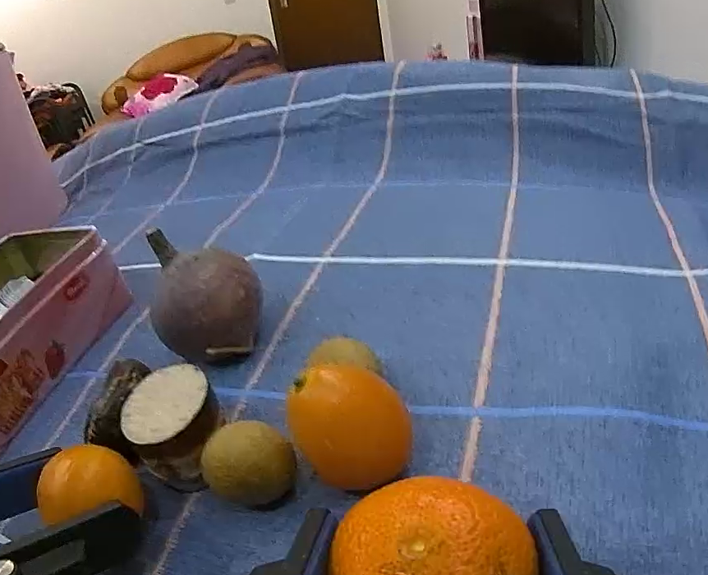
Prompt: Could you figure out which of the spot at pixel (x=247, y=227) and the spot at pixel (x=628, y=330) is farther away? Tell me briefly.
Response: The spot at pixel (x=247, y=227).

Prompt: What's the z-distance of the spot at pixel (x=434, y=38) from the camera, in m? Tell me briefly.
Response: Roughly 3.018 m.

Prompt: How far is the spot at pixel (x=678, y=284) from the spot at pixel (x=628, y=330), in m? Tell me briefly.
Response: Close to 0.045 m.

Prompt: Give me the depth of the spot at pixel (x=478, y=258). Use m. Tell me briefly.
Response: The camera is 0.236 m from the spot at pixel (x=478, y=258).

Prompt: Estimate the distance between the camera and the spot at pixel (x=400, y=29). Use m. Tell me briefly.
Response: Somewhere near 3.733 m.

